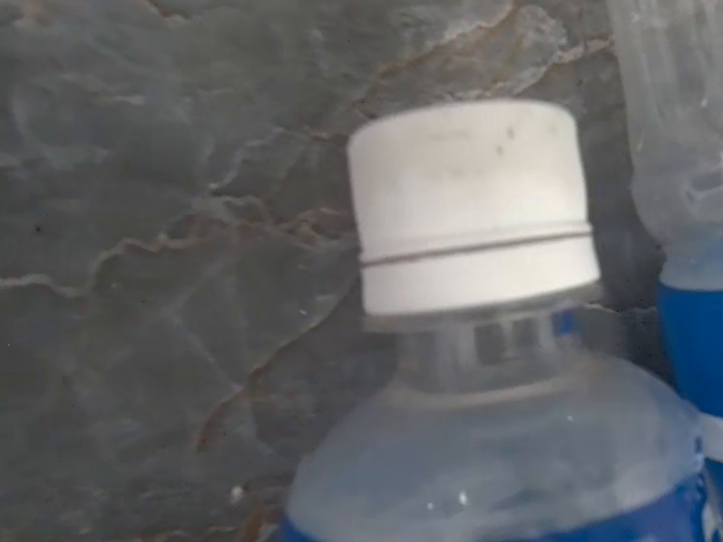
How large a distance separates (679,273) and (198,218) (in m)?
0.08

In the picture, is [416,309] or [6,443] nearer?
[416,309]

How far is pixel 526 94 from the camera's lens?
4.60 inches

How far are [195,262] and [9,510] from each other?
0.147ft

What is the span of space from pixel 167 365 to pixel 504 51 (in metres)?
0.08

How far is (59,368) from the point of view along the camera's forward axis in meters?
0.11

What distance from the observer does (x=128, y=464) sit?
0.365ft

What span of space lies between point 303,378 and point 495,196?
54 millimetres

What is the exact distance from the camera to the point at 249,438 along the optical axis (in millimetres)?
113

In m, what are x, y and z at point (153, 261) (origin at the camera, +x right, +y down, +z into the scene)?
(-0.031, 0.000, 0.112)

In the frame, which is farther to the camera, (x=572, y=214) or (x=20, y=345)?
(x=20, y=345)

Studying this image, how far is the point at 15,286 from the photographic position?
110 mm

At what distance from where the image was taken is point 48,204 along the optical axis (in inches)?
4.36

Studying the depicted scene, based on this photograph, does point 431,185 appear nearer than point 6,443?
Yes

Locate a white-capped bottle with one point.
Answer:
(488, 536)

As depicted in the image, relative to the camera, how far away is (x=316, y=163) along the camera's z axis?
0.11 meters

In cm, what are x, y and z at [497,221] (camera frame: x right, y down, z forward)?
(1.7, -0.6, 7.4)

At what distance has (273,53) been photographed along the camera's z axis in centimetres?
11.3
